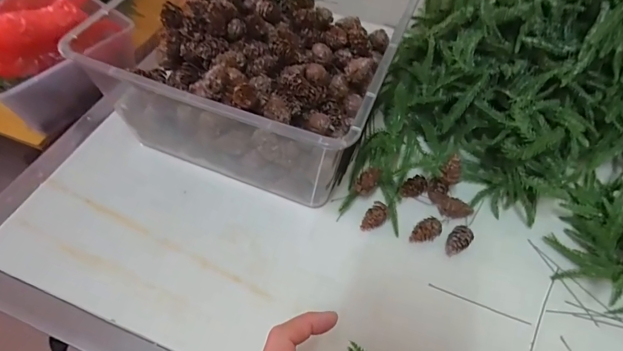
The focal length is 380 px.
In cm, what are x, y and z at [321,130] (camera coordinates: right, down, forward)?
(1.0, -4.5, 38.6)

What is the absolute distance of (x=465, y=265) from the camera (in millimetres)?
403

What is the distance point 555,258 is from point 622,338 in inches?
3.48

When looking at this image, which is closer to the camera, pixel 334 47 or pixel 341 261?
pixel 341 261

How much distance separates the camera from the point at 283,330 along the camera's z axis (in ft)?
0.81

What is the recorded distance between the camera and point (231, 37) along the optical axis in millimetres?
450

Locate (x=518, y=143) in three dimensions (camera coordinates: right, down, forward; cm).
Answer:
(22.7, -3.5, 42.2)

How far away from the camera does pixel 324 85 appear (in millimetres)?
418

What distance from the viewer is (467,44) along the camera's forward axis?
17.18 inches

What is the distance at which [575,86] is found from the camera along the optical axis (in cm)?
42.6

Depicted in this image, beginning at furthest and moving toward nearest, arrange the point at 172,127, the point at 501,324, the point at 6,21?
the point at 6,21 → the point at 172,127 → the point at 501,324

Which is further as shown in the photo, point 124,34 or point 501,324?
point 124,34

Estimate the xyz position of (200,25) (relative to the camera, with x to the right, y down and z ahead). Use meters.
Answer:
(-0.129, -0.173, 0.444)

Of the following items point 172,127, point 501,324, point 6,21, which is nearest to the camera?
point 501,324

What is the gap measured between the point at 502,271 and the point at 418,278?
0.09 metres

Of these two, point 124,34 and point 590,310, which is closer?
point 590,310

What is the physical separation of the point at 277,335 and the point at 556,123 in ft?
1.23

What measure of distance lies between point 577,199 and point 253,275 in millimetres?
377

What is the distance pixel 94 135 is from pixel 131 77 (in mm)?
183

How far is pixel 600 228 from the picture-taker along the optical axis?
1.312 ft

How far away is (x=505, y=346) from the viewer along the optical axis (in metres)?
0.36

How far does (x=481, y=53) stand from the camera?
1.499ft

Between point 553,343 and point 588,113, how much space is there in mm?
250
